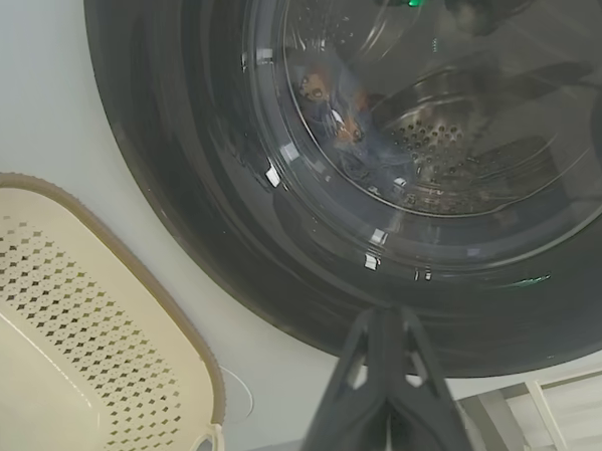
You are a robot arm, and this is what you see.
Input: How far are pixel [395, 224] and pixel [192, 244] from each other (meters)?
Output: Roughly 0.166 meters in a straight line.
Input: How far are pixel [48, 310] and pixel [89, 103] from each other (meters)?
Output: Roughly 0.213 meters in a straight line.
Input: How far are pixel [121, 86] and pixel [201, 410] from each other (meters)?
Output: Roughly 0.305 meters in a straight line.
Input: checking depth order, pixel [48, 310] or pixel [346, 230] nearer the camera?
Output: That's pixel [346, 230].
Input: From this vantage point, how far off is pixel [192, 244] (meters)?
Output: I'd estimate 0.404 meters.
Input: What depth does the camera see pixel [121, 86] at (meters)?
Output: Approximately 0.359 meters.
